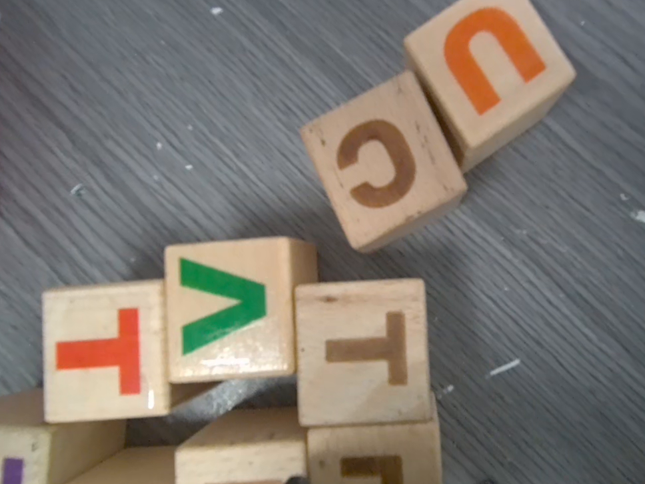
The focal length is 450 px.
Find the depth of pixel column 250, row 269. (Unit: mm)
The depth is 104mm.

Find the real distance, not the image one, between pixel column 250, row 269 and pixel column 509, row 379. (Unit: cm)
Approximately 7.3cm.

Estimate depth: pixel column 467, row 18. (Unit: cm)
Looks like 9.5cm.

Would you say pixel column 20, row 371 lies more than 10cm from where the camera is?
yes

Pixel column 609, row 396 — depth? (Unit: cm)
10.9cm or so.

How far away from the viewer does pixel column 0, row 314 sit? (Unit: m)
Roughly 0.152m.

